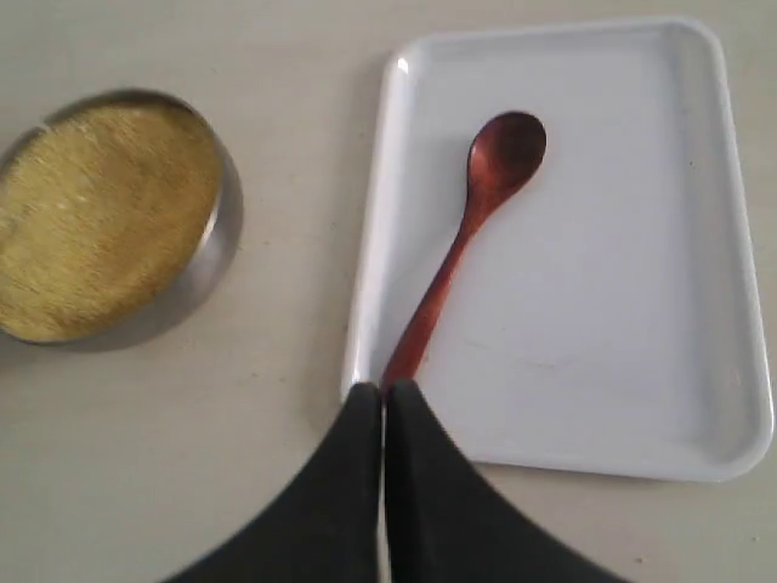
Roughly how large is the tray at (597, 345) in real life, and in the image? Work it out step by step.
True span ≈ 19.8 cm
Edge pixels: (362, 249), (750, 249)
Span in the image = 750 - 362 = 388 px
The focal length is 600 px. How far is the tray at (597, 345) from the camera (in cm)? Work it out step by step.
Distance = focal length · true span / span in the image = 600 · 19.8 / 388 = 30.6 cm
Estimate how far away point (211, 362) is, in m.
0.334
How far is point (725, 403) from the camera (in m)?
0.279
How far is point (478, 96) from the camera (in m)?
0.375
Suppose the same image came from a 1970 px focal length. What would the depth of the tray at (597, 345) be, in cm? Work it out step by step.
Distance = focal length · true span / span in the image = 1970 · 19.8 / 388 = 100.5 cm
